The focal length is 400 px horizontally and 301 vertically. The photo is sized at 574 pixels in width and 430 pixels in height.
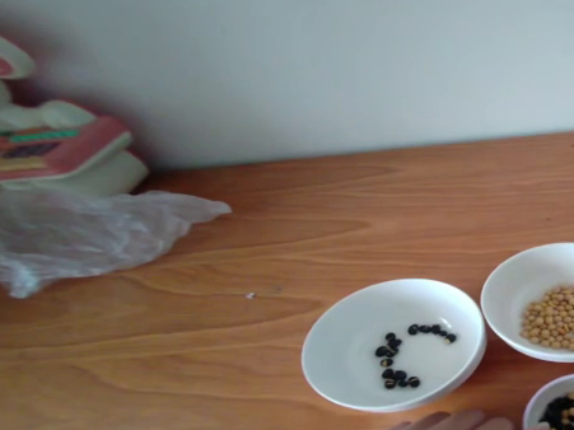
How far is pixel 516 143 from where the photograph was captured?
1.581 feet

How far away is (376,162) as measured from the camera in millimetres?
562

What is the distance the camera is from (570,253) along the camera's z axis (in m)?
0.236

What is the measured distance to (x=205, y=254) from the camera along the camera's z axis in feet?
1.704

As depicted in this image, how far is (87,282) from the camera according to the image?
55.9 cm

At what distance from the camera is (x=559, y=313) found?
23.8 centimetres
